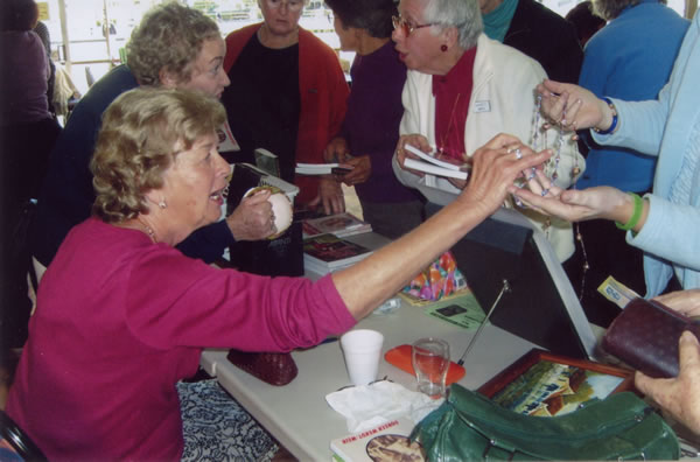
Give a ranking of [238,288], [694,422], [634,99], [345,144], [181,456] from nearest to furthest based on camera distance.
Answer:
1. [694,422]
2. [238,288]
3. [181,456]
4. [634,99]
5. [345,144]

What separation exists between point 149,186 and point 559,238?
4.76ft

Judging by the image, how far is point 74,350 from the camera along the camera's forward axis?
1.30m

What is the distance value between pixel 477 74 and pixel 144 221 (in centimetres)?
137

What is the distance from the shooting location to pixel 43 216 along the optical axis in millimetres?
2203

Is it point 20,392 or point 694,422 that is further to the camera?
point 20,392

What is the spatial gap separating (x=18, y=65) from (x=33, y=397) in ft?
10.5

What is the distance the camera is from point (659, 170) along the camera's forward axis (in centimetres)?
165

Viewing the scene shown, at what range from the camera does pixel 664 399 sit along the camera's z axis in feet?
3.48

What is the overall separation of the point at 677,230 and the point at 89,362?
53.4 inches

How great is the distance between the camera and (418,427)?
1.12 meters

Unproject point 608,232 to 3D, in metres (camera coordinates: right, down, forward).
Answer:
(1.07, 0.01, 2.48)

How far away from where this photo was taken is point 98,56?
637 centimetres

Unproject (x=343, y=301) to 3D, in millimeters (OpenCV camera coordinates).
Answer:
(-13, 144, 1229)

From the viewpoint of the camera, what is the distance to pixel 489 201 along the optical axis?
1.26 m

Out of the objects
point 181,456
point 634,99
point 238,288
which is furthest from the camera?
point 634,99

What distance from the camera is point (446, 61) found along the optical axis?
2.32 m

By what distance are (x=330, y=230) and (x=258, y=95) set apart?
110cm

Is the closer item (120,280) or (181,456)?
(120,280)

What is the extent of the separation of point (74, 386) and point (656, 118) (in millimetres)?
1723

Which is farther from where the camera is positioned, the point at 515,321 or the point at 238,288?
the point at 515,321

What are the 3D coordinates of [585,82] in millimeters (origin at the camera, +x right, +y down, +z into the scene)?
(1073, -679, 2750)

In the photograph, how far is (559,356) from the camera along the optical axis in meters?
1.48
